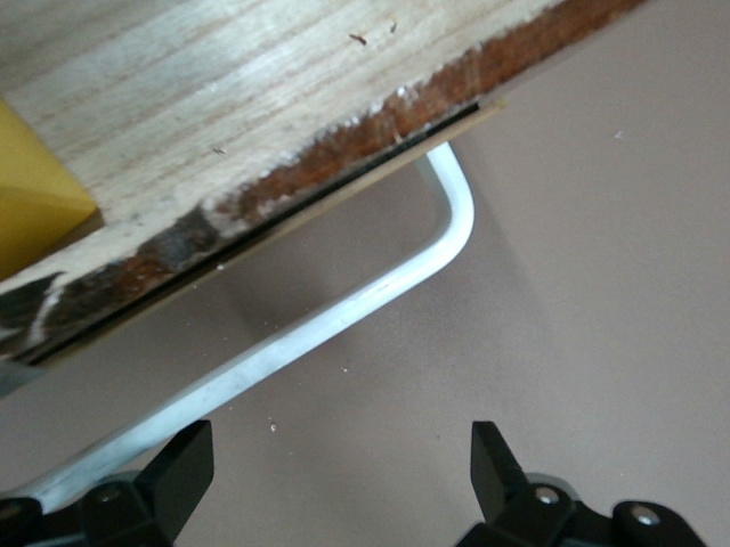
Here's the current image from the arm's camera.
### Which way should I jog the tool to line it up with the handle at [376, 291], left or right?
right

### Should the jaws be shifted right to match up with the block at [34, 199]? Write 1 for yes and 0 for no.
0

